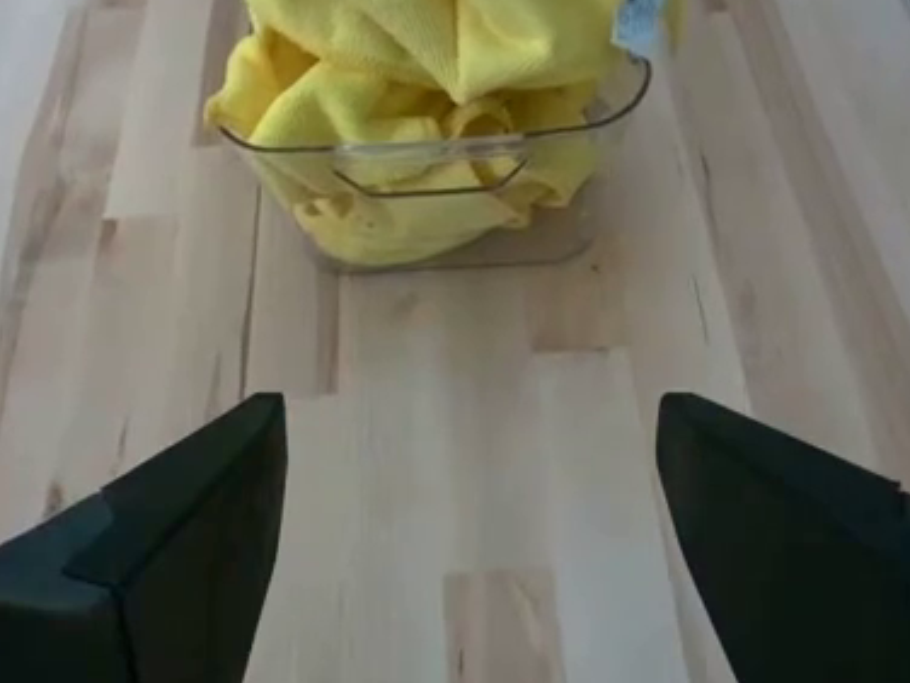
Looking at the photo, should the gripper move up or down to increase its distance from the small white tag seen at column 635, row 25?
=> down
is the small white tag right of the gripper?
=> yes
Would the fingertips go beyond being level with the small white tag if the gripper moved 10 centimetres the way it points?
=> no
